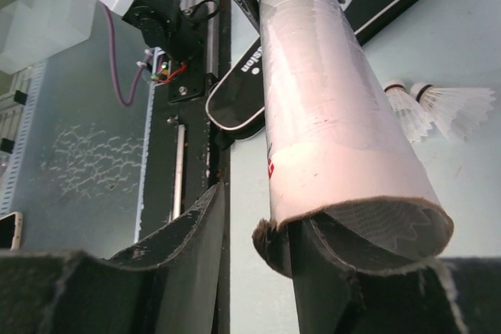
If a cover slid in from the right edge of the image, would the white tube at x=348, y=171 be hidden before or after the white shuttlecock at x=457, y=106? after
From the viewpoint of someone looking back toward the camera, is the white shuttlecock right of the white tube? no
Going from the top of the image toward the bottom, which do you get to later: the white tube or the white shuttlecock? the white tube
If you swept your eyes down from the top edge of the picture, which of the white shuttlecock or the white tube would you come to first? the white shuttlecock
Suppose the white shuttlecock were placed in the white tube's spot. Would it appear smaller in the camera image than it does now? no
With two side-by-side cameras at this spot, which would have the smaller pixel offset between views: the white tube or the white shuttlecock? the white shuttlecock
